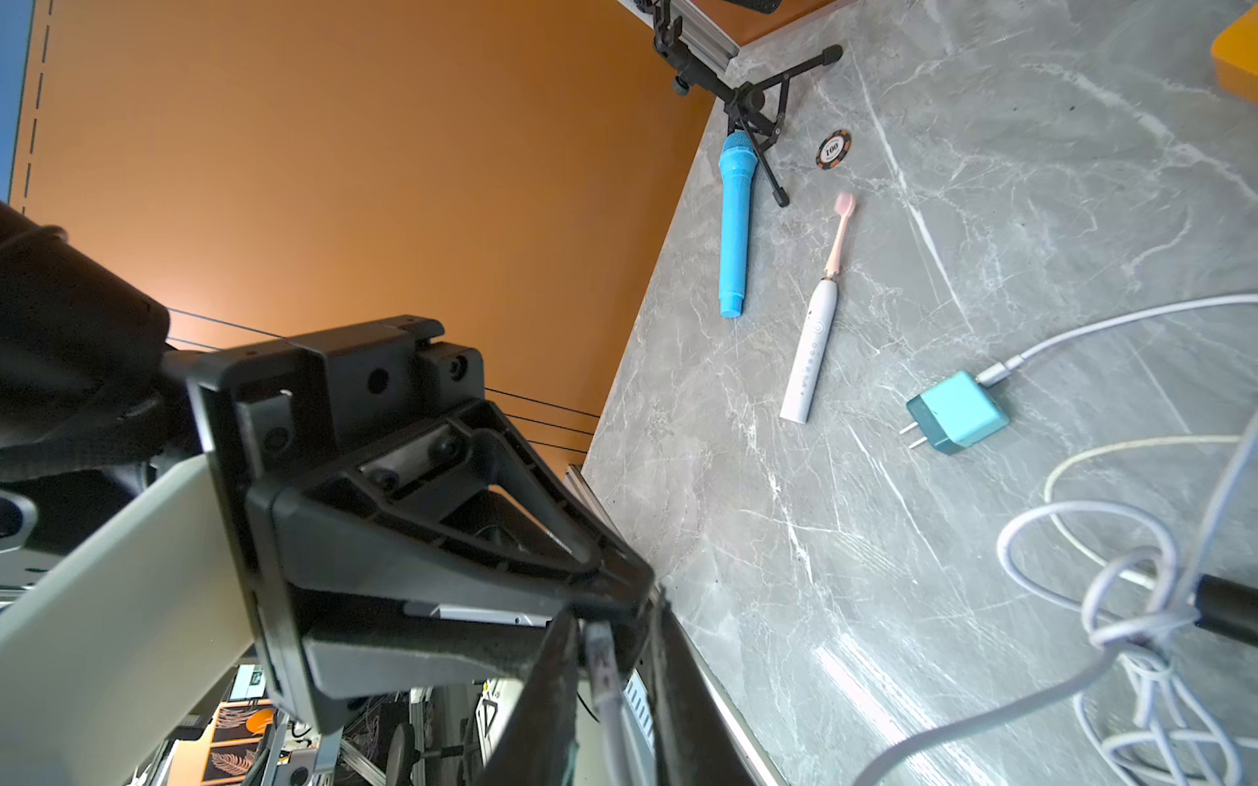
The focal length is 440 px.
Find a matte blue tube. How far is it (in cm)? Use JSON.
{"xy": [736, 154], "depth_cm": 56.5}
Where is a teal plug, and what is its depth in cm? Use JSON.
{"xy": [958, 416], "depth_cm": 30.8}
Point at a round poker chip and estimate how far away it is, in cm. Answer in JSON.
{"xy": [836, 145], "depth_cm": 48.4}
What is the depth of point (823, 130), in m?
0.505
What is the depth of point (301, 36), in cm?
53.1
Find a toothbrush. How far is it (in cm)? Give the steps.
Pixel: (797, 399)
Edge pixels: (792, 420), (850, 193)
Size in pixels = √((850 - 792)² + (420 - 193)²) = 234 px
Real size ≈ 21.7 cm
Depth = focal length × real size / size in pixels = 440 × 21.7 / 234 = 40.8 cm
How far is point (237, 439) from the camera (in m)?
0.106
